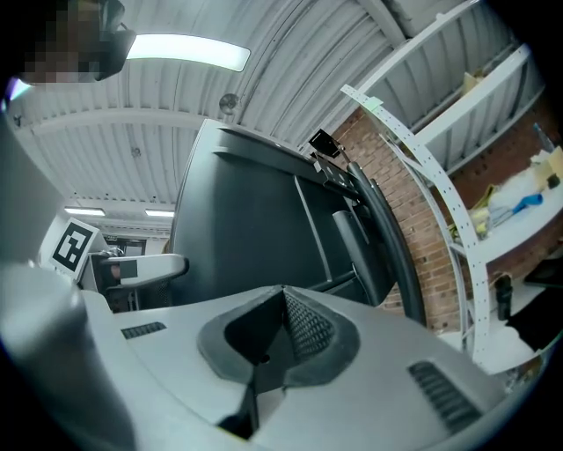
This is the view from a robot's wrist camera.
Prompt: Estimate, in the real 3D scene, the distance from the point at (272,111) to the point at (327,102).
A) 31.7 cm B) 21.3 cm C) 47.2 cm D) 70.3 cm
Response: D

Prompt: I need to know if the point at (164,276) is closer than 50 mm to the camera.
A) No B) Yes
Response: A

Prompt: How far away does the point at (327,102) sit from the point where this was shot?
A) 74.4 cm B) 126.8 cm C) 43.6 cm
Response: B

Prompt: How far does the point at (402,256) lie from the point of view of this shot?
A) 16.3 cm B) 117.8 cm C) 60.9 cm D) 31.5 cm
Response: D

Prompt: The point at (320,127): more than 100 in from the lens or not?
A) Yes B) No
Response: B

